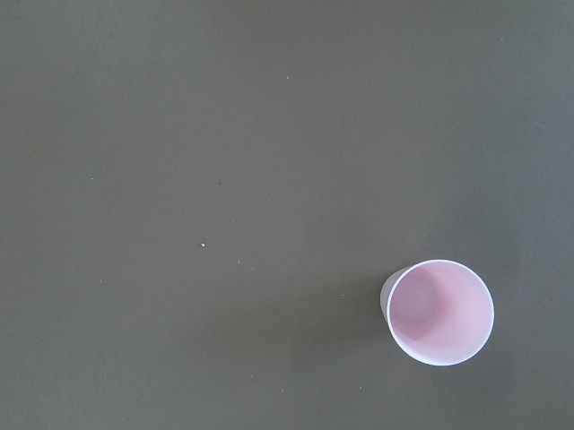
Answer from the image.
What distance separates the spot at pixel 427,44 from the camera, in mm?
The camera is 405 millimeters from the spot at pixel 427,44.
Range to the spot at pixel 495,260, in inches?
Roughly 15.2 inches from the viewpoint.
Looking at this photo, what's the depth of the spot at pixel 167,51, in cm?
41.1 centimeters from the camera.
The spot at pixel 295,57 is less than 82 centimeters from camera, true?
Yep.
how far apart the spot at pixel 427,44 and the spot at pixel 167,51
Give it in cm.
25.4 centimeters
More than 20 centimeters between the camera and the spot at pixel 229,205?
Yep.
